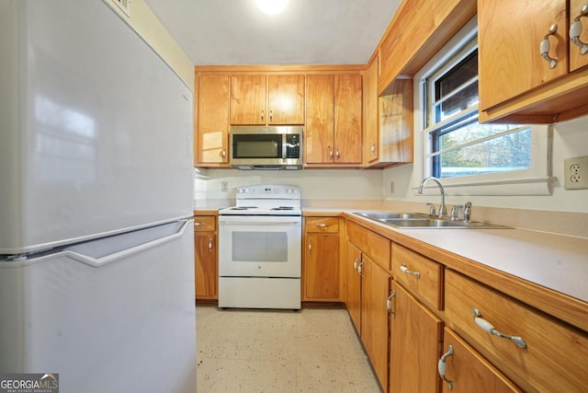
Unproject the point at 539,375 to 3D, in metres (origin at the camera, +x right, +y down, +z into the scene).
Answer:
(0.44, 0.32, 0.40)

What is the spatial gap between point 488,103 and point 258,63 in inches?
80.0

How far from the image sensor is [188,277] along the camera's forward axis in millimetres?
958

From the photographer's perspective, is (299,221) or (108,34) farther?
(299,221)

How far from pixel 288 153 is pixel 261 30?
39.5 inches

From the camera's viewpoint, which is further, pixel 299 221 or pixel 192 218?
pixel 299 221

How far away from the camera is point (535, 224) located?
92cm

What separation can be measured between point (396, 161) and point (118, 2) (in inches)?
87.6

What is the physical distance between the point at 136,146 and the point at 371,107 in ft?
6.45

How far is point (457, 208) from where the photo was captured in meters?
1.27

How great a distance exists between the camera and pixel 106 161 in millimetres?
527

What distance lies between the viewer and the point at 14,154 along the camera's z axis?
14.6 inches

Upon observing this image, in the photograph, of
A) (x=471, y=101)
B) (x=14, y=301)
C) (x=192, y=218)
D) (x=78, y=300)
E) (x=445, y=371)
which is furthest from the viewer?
(x=471, y=101)

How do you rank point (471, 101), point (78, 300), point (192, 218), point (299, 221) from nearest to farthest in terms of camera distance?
point (78, 300) < point (192, 218) < point (471, 101) < point (299, 221)

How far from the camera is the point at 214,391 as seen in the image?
121 centimetres

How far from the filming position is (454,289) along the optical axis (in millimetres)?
619

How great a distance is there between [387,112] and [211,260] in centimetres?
202

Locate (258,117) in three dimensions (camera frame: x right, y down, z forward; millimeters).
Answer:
(-356, -795, 2277)

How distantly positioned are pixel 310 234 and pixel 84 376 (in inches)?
66.3

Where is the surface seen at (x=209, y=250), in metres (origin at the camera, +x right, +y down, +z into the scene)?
(-0.78, 0.50, 2.07)

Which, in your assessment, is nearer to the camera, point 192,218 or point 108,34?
point 108,34

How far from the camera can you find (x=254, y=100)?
2273mm

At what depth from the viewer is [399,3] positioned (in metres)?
1.52
